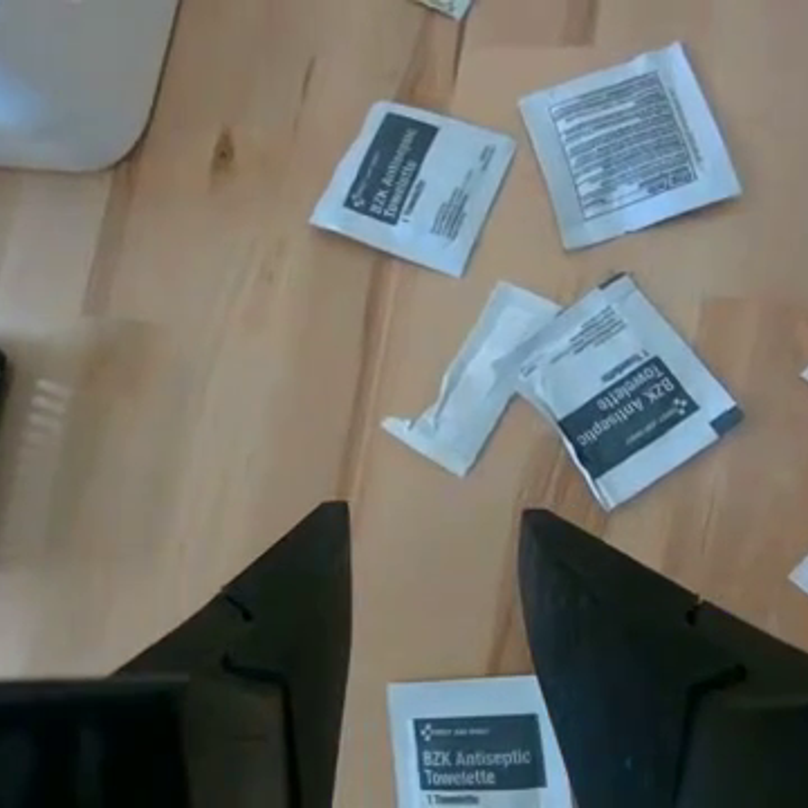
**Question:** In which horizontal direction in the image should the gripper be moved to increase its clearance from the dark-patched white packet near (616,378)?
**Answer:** Left.

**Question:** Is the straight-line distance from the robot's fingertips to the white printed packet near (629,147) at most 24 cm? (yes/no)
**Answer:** Yes.

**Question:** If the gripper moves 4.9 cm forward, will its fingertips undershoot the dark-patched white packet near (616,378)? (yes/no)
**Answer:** Yes.

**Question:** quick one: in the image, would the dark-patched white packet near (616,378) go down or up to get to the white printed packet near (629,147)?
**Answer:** Up.

